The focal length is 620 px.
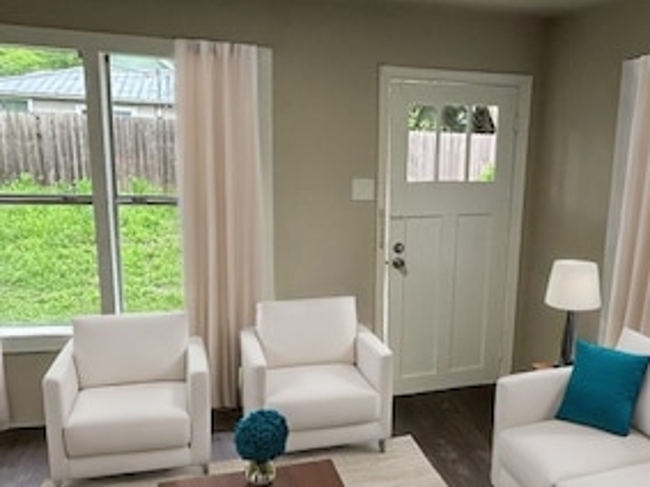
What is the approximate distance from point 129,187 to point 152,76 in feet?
2.19

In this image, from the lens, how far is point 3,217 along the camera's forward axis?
3886mm

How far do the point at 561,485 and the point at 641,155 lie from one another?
1795 mm

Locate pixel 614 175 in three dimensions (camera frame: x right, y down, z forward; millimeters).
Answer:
(1697, -392, 3420)

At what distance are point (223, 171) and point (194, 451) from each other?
5.27 feet

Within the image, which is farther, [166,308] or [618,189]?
[166,308]

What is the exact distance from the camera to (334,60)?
12.9 ft

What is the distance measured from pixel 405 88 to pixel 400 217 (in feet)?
2.75

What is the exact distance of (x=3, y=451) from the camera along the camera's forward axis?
3.70 meters

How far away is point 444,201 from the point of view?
4.19 m

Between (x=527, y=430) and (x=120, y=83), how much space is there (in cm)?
298

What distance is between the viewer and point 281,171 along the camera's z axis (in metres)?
3.99

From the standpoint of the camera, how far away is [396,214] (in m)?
4.14

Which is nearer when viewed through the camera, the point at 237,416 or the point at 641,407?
the point at 641,407

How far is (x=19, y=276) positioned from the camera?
13.0 ft

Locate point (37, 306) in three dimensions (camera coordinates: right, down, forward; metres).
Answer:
(-1.70, 0.39, 4.03)

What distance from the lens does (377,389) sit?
3.45 metres

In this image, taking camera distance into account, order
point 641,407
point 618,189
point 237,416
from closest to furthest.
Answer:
point 641,407 < point 618,189 < point 237,416

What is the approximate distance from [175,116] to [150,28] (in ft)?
1.60

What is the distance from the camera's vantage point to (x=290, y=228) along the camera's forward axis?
4.08 metres

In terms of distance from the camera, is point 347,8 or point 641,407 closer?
point 641,407

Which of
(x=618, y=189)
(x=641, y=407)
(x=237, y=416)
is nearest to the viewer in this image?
(x=641, y=407)

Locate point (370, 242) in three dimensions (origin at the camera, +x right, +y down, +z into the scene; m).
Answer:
(0.34, 0.00, 4.17)
